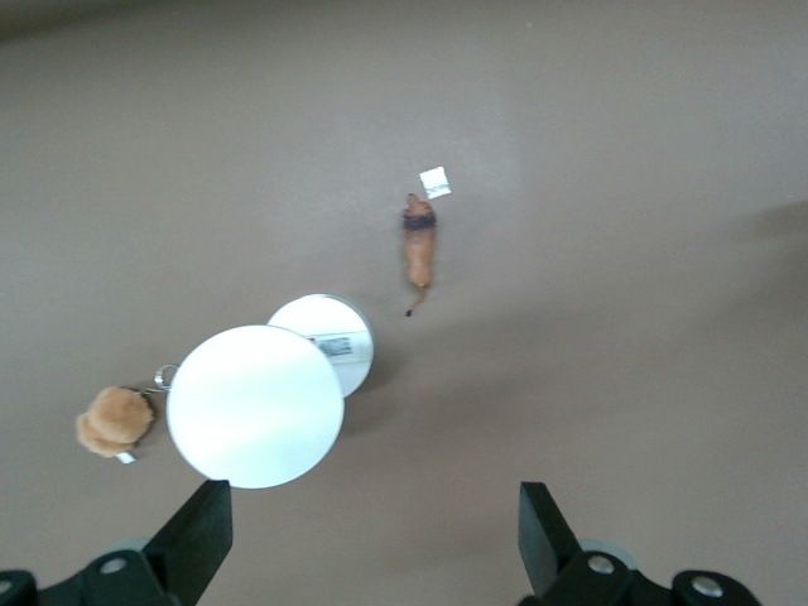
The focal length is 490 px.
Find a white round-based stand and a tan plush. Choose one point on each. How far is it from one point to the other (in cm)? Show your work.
White round-based stand: at (323, 318), depth ≈ 52.2 cm
Tan plush: at (119, 417), depth ≈ 52.1 cm
Difference in the image plane ≈ 24.4 cm
Depth difference = 52.2 − 52.1 = 0.1 cm
Straight-line distance = √(difference in the image plane² + depth difference²) = √(24.4² + 0.1²) = 24.4 cm
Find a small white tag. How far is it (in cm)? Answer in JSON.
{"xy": [436, 183], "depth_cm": 54.0}
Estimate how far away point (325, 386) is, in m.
0.347
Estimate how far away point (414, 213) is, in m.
0.475
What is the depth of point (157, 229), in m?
0.538
